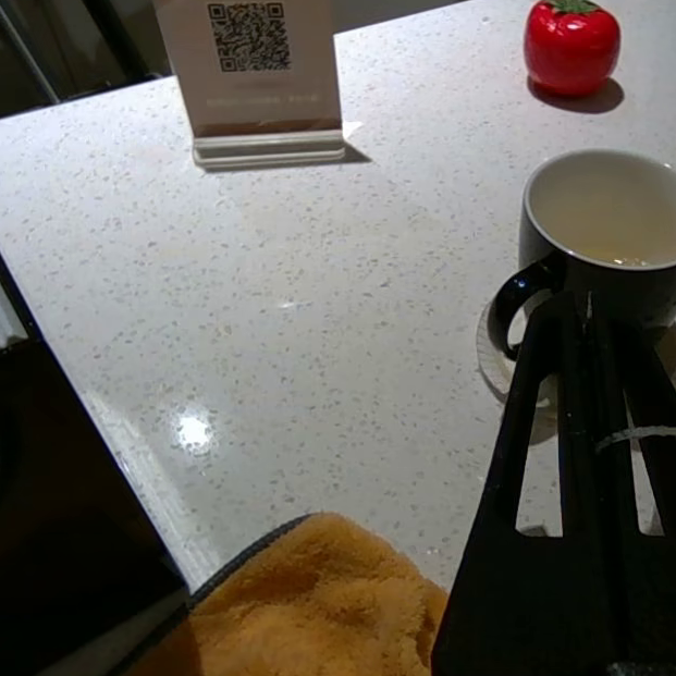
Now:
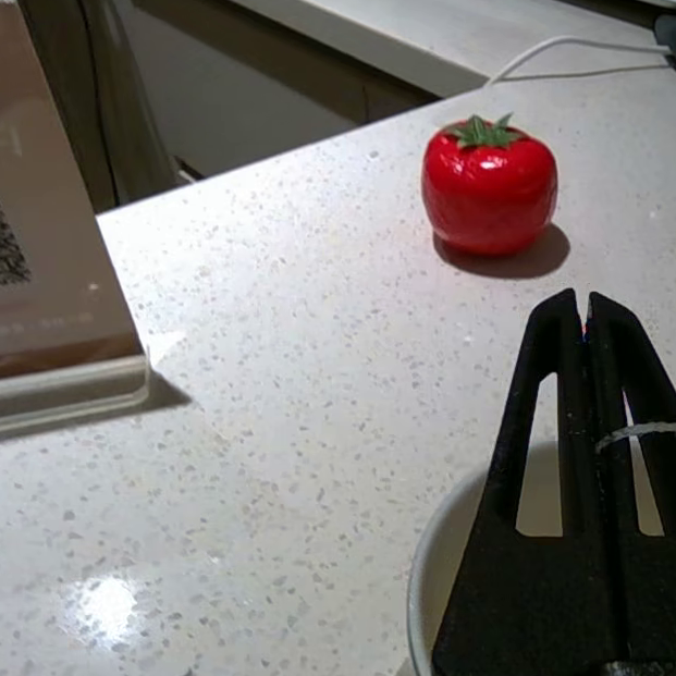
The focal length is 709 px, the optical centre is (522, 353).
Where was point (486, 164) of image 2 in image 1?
[571, 26]
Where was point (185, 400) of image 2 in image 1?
[367, 159]
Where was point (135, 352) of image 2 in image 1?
[337, 127]
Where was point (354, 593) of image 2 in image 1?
[472, 263]
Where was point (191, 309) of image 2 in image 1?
[365, 109]
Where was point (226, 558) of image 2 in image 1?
[400, 239]
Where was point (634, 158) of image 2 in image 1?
out of view
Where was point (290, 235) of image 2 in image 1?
[427, 70]
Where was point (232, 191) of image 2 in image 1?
[383, 36]
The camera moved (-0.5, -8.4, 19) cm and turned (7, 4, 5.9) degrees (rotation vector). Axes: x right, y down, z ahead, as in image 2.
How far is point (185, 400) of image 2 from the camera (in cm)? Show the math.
Same point in image 1: (367, 159)
Lens distortion: small
Without the rotation = (367, 159) rotated by (-7, -4, -5.9) degrees = (304, 266)
Shift in y = 266 - 400 = -134 px
Pixels from centre = 266 - 353 = -87 px
Depth = (focal length · move down - pixels from centre · move ahead) / shift = (709 · (-8.4) - (-87) · 19) / (-134) = (-5955.6 - (-1653)) / (-134) = -4302.6 / (-134) = 32.1 cm
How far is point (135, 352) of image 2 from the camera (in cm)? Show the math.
Same point in image 1: (337, 127)
Lens distortion: small
Without the rotation = (337, 127) rotated by (-7, -4, -5.9) degrees = (272, 238)
Shift in x = 272 - 135 = 137 px
Pixels from centre = 272 - 522 = -250 px
Depth = (focal length · move right - pixels from centre · move ahead) / shift = (709 · (-0.5) - (-250) · 19) / 137 = (-354.5 - (-4750)) / 137 = 4395.5 / 137 = 32.1 cm
